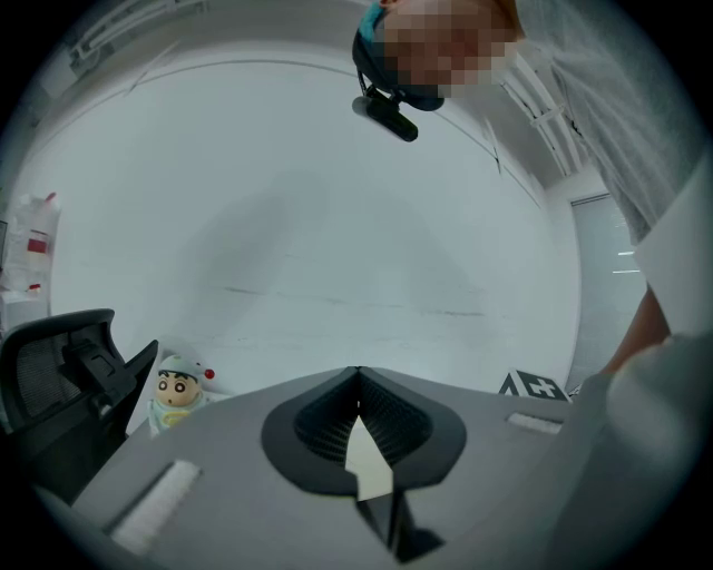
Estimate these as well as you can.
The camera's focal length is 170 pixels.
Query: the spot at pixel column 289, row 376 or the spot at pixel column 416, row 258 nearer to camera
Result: spot at pixel column 289, row 376
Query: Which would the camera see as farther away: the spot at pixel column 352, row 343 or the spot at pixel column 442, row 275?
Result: spot at pixel column 442, row 275
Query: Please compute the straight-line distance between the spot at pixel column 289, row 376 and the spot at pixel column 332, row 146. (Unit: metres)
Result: 0.74
